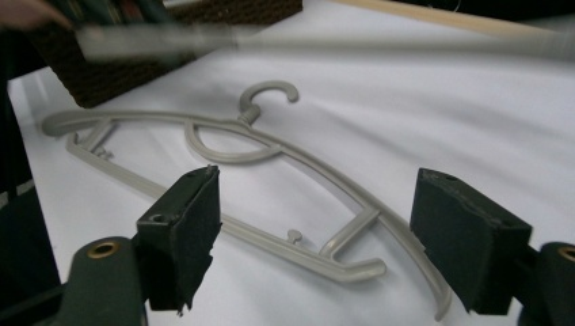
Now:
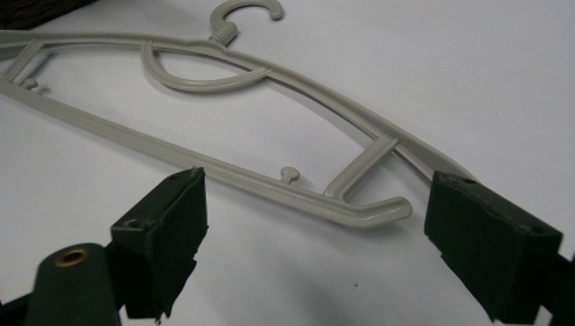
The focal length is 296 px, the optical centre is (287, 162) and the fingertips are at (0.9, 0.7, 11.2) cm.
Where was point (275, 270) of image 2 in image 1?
[281, 312]
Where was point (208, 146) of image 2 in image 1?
[232, 208]
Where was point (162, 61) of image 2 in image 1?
[200, 135]
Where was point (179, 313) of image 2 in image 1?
out of view
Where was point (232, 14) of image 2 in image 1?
[257, 95]
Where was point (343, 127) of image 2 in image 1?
[339, 196]
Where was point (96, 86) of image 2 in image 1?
[149, 154]
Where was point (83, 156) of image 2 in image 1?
[136, 212]
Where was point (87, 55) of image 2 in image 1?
[143, 127]
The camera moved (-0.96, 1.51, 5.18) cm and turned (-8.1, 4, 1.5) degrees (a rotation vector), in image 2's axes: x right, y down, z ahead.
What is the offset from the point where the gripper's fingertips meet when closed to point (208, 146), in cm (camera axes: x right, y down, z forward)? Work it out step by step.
Same point in image 1: (232, 208)
Lens distortion: small
With the camera's turn undone = (232, 208) rotated by (8.1, -4, -1.5) degrees = (212, 168)
Parallax in y = 168 - 146 = 22 px
Pixels from centre = 168 - 162 = 6 px
Depth = (focal length * move down - pixels from centre * move ahead) / parallax = (296 * 1.51 - 6 * 5.18) / 22 = (446.96 - 31.08) / 22 = 415.88 / 22 = 18.9 cm
Right of the camera = (x - centre x) * depth / focal length = (208 - 287) * 18.9 / 296 = -5.0 cm
Down from the camera = (y - centre y) * depth / focal length = (146 - 162) * 18.9 / 296 = -1.0 cm
Offset = (right, down, depth) - fingertips = (-5.0, -1.0, 18.9) - (0.9, 0.7, 11.2) = (-5.9, -1.7, 7.7) cm
Between the fingers? no
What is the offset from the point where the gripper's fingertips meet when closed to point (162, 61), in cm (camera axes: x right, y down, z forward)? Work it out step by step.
Same point in image 1: (200, 135)
Lens distortion: small
With the camera's turn undone = (200, 135) rotated by (8.1, -4, -1.5) degrees = (173, 93)
Parallax in y = 93 - 61 = 32 px
Pixels from centre = 93 - 162 = -69 px
Depth = (focal length * move down - pixels from centre * move ahead) / parallax = (296 * 1.51 - (-69) * 5.18) / 32 = (446.96 - (-357.42)) / 32 = 804.38 / 32 = 25.1 cm
Right of the camera = (x - centre x) * depth / focal length = (162 - 287) * 25.1 / 296 = -10.6 cm
Down from the camera = (y - centre y) * depth / focal length = (61 - 162) * 25.1 / 296 = -8.6 cm
Offset = (right, down, depth) - fingertips = (-10.6, -8.6, 25.1) - (0.9, 0.7, 11.2) = (-11.5, -9.3, 13.9) cm
Between the fingers? no
